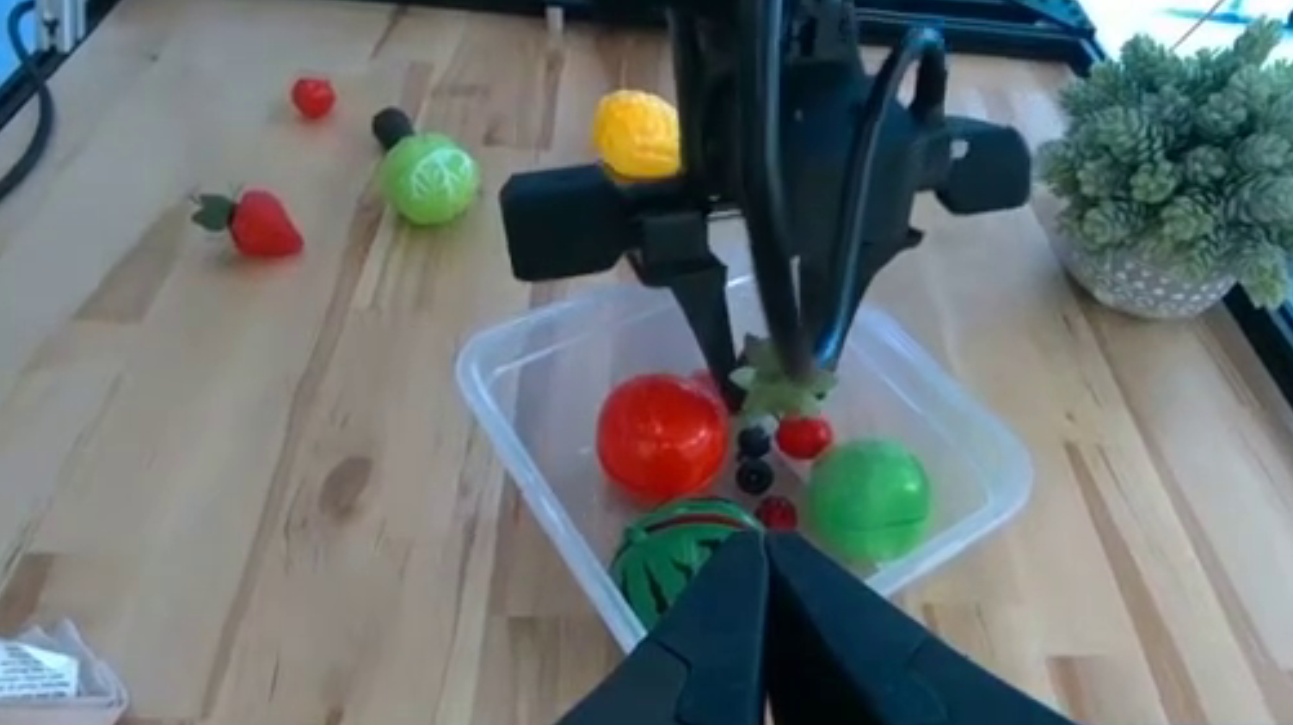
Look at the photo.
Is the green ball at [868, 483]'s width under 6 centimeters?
Yes

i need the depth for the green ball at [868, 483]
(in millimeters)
Approx. 304 millimeters

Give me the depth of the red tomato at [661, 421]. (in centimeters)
Approx. 32.6 centimeters

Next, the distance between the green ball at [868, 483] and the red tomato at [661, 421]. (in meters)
Approx. 0.082 meters

